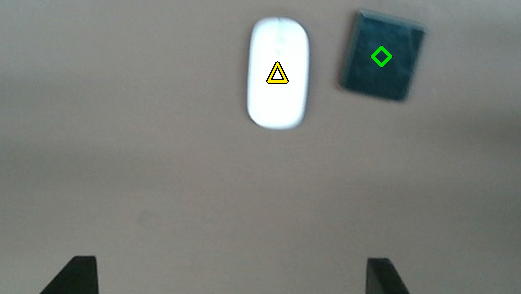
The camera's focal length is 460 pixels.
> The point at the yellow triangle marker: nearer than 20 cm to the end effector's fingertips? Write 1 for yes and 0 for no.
0
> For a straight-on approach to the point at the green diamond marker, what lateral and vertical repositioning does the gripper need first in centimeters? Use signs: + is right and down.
(13.6, -9.1)
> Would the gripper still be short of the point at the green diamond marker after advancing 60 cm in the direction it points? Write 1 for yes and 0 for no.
0
